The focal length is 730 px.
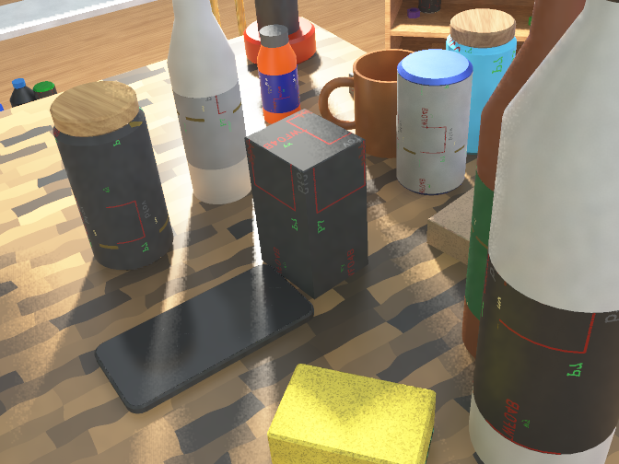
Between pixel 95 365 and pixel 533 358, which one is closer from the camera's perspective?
pixel 533 358

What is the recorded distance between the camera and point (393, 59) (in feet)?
2.48

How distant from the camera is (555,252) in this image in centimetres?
33.3

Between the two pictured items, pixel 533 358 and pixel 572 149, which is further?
pixel 533 358

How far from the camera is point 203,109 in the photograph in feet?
2.09

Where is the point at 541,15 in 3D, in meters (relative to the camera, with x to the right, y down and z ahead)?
(0.122, -0.114, 0.382)

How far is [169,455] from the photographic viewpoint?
1.587 ft

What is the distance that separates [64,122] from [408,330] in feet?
0.99

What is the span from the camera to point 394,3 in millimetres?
2344

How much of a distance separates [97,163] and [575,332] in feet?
1.22

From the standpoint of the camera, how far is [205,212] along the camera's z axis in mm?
694

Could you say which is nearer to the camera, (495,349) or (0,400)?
(495,349)

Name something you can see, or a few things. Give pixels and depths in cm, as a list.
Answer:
- box (309, 200): 53.0 cm
- can (433, 121): 63.6 cm
- phone (201, 337): 55.5 cm
- jar (112, 173): 56.7 cm

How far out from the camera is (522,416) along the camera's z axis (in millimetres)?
409

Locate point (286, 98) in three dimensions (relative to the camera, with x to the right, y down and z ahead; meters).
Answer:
(-0.025, -0.146, 0.794)

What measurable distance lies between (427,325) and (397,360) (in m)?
0.04

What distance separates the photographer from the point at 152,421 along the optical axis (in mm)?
506

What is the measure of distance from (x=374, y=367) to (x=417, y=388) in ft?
0.23
